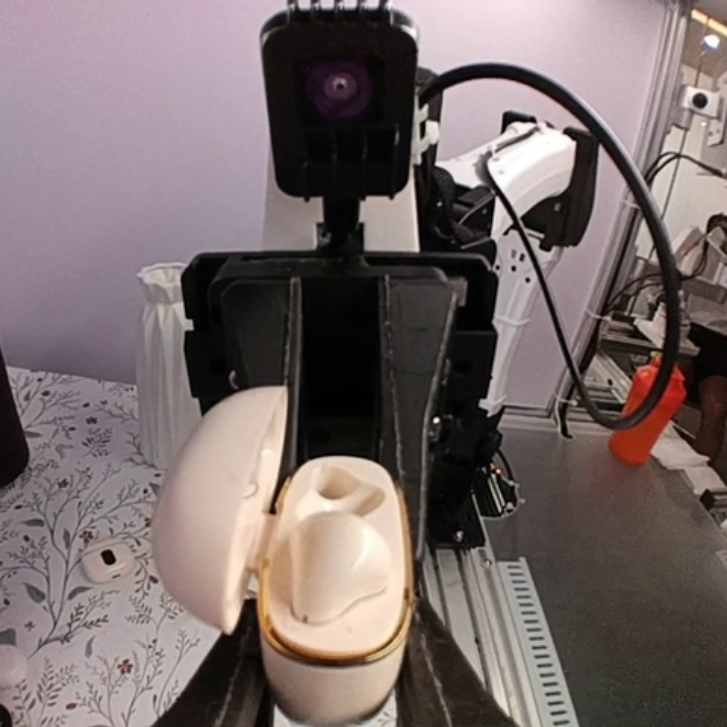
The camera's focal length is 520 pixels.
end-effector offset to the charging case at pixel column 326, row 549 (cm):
left 0.1 / up 3.5 / back 1.4
